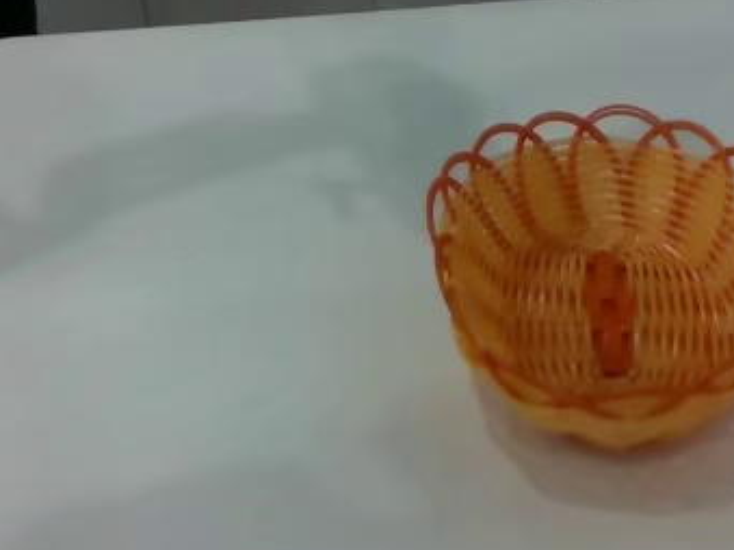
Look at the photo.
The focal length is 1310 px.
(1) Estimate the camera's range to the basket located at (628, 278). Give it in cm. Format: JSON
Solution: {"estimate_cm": 53.0}
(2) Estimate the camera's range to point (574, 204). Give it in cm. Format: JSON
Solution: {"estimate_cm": 55.6}
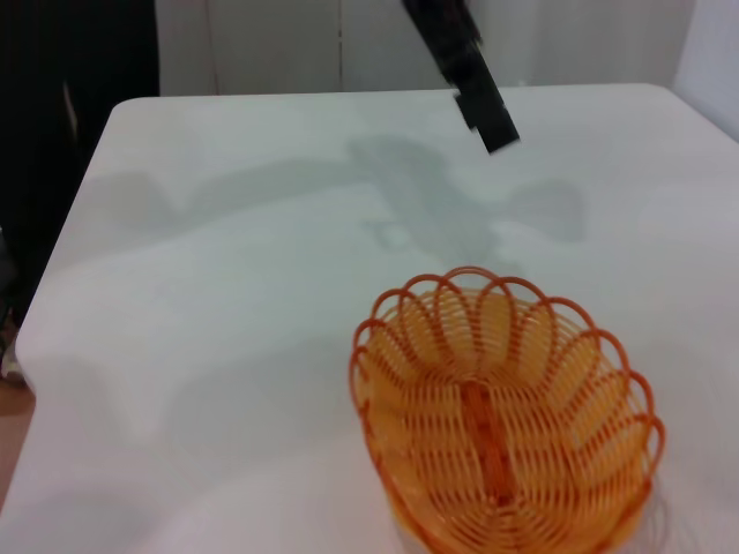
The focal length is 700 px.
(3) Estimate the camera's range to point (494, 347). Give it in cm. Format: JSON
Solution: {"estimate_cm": 40.4}
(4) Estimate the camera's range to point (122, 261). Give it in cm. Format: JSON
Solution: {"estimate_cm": 50.7}
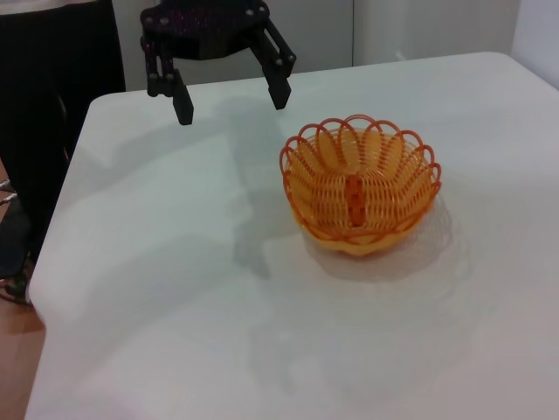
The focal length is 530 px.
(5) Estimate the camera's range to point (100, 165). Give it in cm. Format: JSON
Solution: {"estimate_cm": 59.1}
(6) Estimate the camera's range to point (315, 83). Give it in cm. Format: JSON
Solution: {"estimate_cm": 75.7}
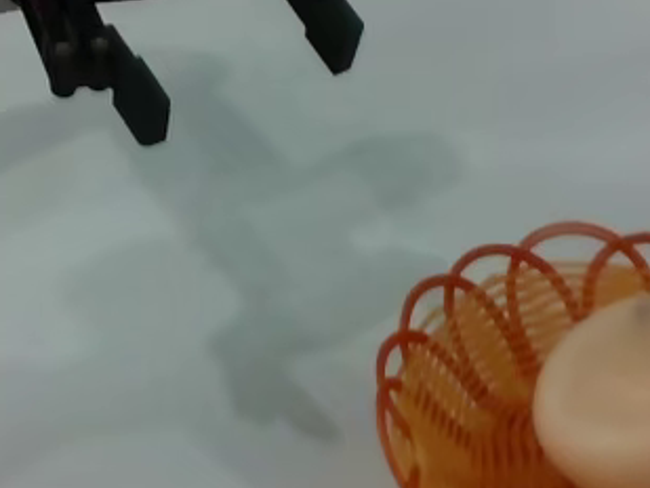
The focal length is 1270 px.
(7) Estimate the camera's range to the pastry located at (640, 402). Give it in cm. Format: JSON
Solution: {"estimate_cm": 35.4}
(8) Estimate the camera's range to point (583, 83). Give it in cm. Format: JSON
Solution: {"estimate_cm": 63.7}
